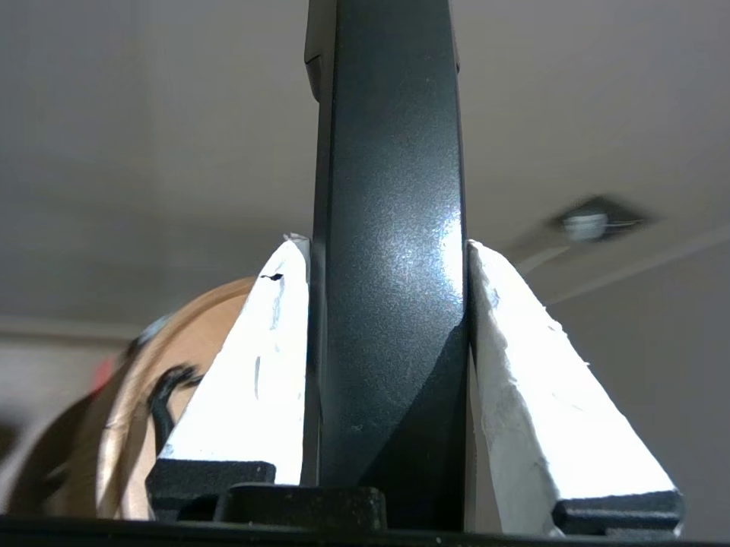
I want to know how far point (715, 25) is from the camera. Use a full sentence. The distance between the lens and point (715, 25) is 19.2 in.
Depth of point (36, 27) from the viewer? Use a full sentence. The camera is separated from point (36, 27) by 12.2 in.
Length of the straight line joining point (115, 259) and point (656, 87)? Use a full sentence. The distance from point (115, 259) to point (656, 87) is 25.3 in.
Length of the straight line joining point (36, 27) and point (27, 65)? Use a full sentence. The vector from point (36, 27) to point (27, 65) has a length of 1.3 in.
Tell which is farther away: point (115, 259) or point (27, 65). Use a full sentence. As for point (115, 259) and point (27, 65), the farther away is point (115, 259).
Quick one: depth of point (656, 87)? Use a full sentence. By my estimate, point (656, 87) is 21.8 in from the camera.
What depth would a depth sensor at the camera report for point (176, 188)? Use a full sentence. The camera sees point (176, 188) at a depth of 19.6 in.
